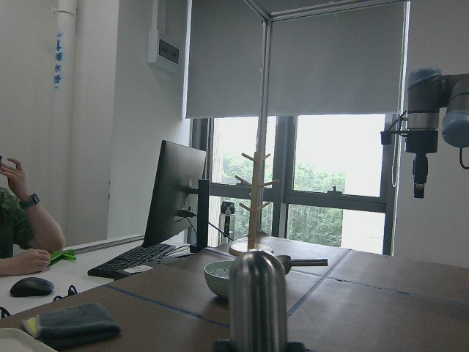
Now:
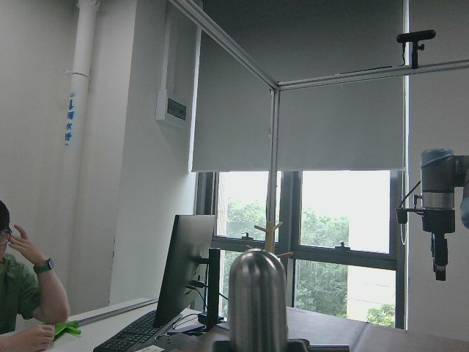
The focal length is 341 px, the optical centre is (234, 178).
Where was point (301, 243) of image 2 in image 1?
[294, 188]
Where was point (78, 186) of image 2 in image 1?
[71, 130]
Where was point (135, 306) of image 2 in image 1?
[129, 239]
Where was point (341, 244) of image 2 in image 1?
[334, 188]
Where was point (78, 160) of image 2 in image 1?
[69, 104]
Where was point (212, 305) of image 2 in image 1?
[201, 231]
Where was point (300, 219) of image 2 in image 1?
[294, 165]
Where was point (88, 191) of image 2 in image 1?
[81, 134]
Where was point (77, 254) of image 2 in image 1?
[73, 197]
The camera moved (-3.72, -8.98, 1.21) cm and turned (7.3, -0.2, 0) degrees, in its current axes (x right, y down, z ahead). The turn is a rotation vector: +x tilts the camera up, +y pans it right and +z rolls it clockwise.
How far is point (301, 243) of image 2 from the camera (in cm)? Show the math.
Same point in image 1: (294, 188)
Lens distortion: small
With the camera's turn undone = (294, 188) rotated by (-7.3, 0.2, 0) degrees = (296, 232)
Disparity in y = 232 - 243 = -11 px
Pixels from centre = 232 - 178 = 54 px
Depth = (focal length * move down - pixels from centre * move ahead) / disparity = (341 * (-8.98) - 54 * 1.21) / (-11) = (-3062.18 - 65.34) / (-11) = -3127.52 / (-11) = 284.3 cm
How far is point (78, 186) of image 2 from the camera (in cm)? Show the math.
Same point in image 1: (71, 130)
Lens distortion: small
With the camera's turn undone = (71, 130) rotated by (-7.3, 0.2, 0) degrees = (74, 174)
Disparity in y = 174 - 186 = -12 px
Pixels from centre = 174 - 178 = -4 px
Depth = (focal length * move down - pixels from centre * move ahead) / disparity = (341 * (-8.98) - (-4) * 1.21) / (-12) = (-3062.18 - (-4.84)) / (-12) = -3057.34 / (-12) = 254.8 cm
